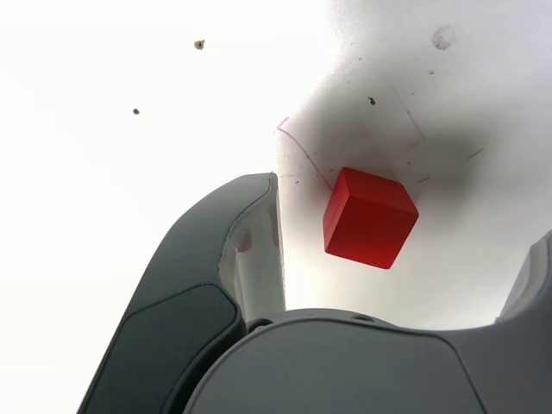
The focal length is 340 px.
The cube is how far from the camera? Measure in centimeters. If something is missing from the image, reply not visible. 18 cm
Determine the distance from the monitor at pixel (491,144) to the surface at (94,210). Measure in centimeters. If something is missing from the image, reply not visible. not visible
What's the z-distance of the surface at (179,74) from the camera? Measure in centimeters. 19 cm
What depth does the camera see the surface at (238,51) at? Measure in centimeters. 18 cm
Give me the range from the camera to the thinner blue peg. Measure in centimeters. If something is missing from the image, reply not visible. not visible
